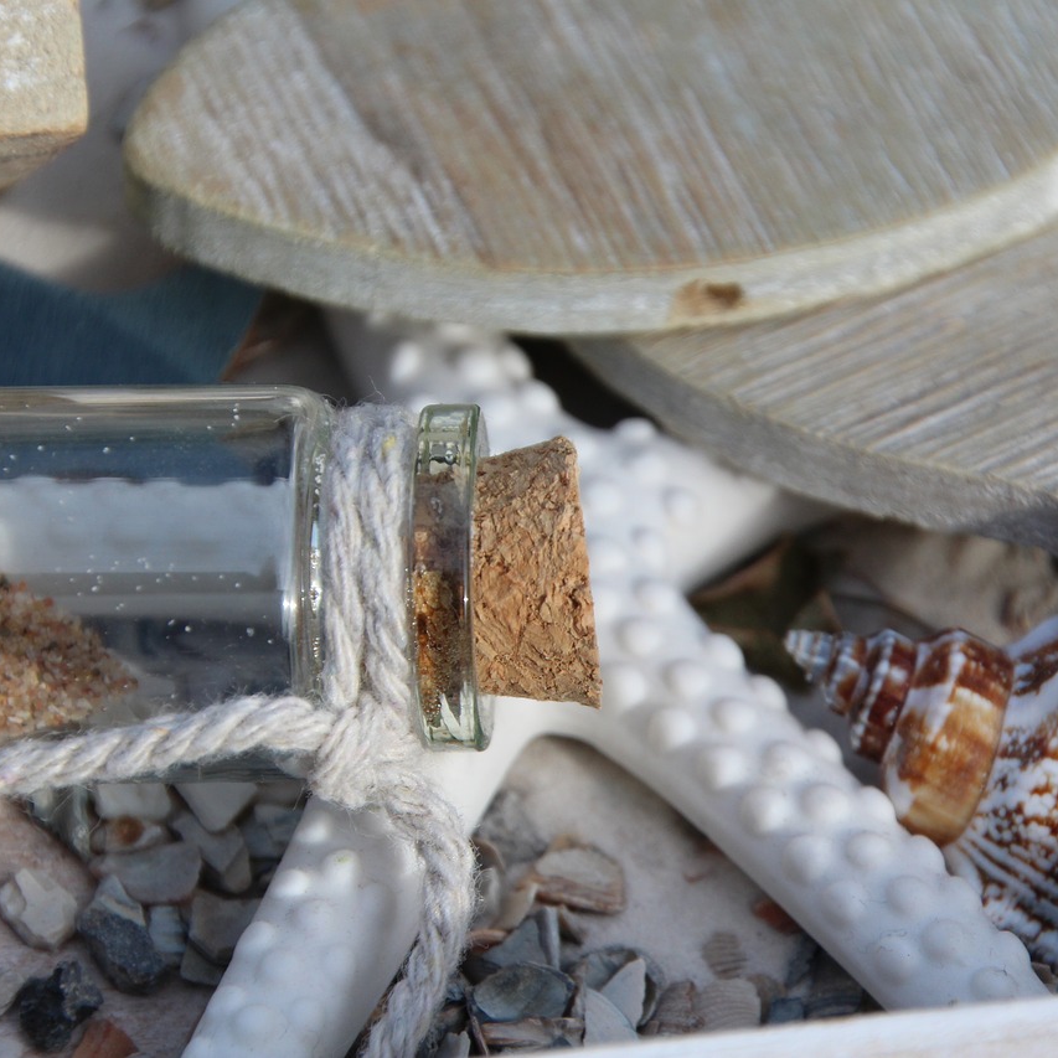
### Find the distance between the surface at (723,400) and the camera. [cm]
The depth is 16.4cm.

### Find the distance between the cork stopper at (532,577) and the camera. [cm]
The depth is 12.6cm.

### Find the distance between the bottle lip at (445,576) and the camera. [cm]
The depth is 12.7cm.

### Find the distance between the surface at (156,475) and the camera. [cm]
The depth is 13.3cm.

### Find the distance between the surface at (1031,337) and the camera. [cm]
The depth is 16.4cm.

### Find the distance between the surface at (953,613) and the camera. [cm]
The depth is 17.4cm.

